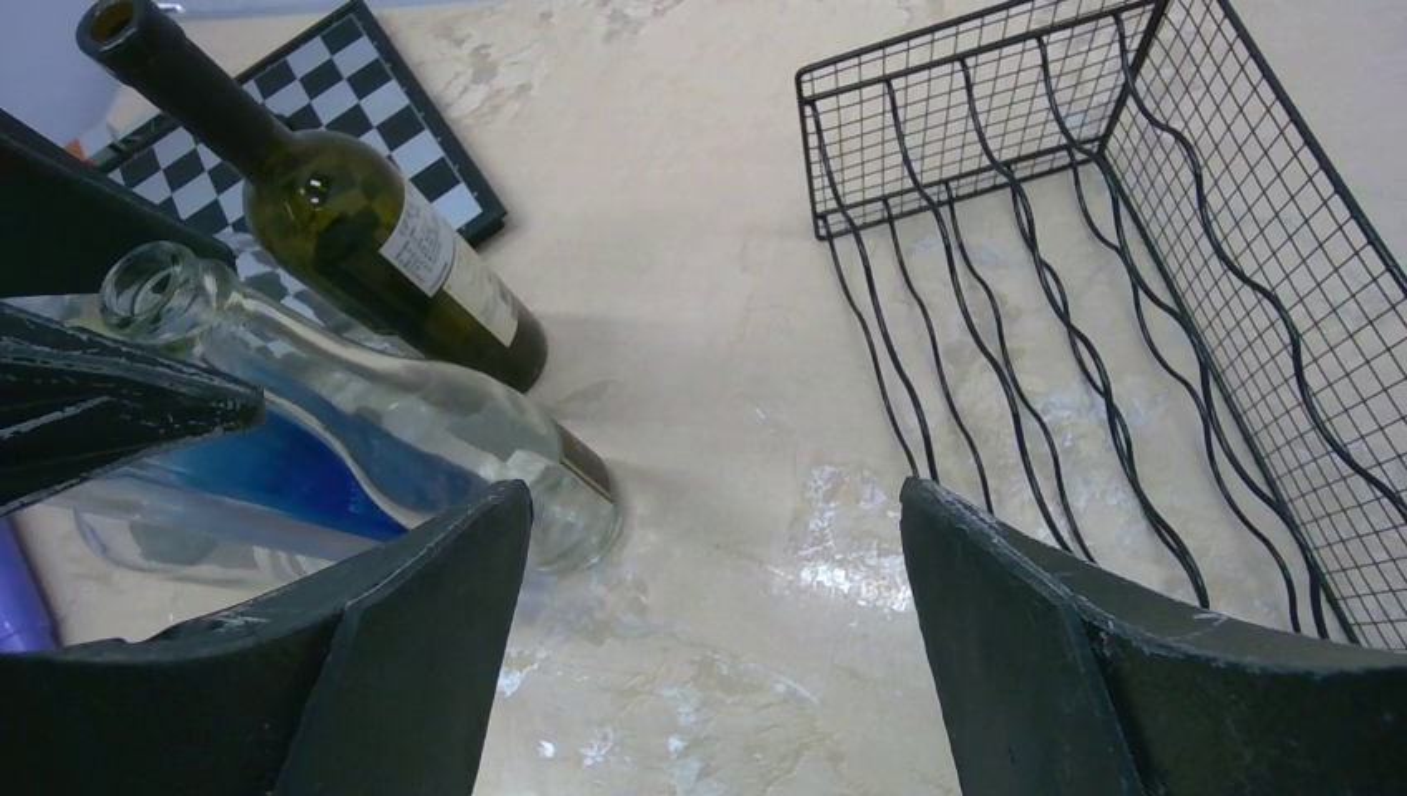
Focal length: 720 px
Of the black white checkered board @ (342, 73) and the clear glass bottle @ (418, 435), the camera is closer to the clear glass bottle.
